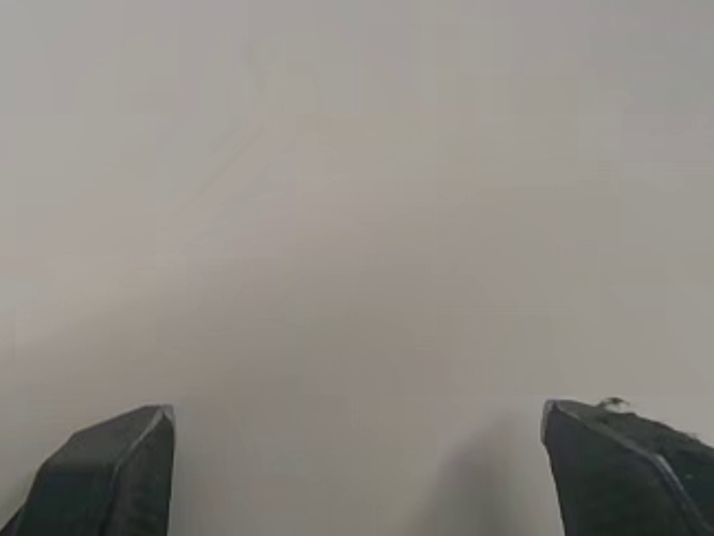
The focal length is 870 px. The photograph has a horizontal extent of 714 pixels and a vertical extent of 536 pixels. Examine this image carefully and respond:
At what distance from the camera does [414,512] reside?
0.10m

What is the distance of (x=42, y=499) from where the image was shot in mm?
69

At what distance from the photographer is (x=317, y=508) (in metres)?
0.10

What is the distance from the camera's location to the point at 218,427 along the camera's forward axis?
103mm

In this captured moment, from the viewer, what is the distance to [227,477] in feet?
0.33

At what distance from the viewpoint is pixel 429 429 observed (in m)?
0.11

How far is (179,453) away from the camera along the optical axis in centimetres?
10.0

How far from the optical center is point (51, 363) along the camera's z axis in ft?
0.34

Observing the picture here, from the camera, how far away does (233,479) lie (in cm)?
10.0
